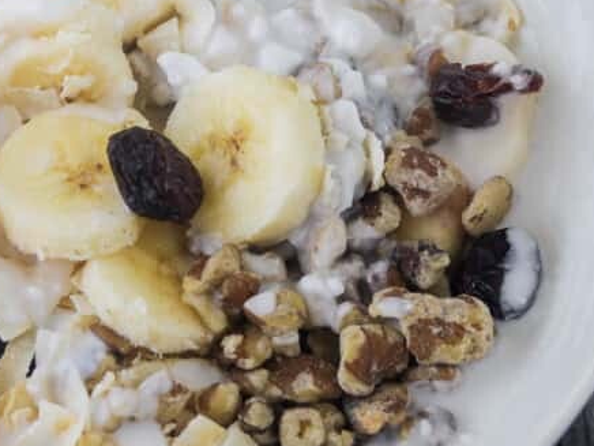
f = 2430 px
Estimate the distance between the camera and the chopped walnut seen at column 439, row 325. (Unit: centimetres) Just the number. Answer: 38.6
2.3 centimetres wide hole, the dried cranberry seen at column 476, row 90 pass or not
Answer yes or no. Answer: Yes.
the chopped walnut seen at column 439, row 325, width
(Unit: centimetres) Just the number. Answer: 1.0
